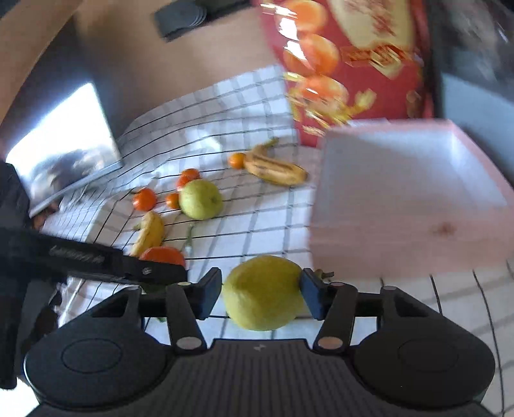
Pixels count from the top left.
Operator: would the green pear-like fruit at 200,200 be more than 10 cm across
Answer yes or no.
Robot: No.
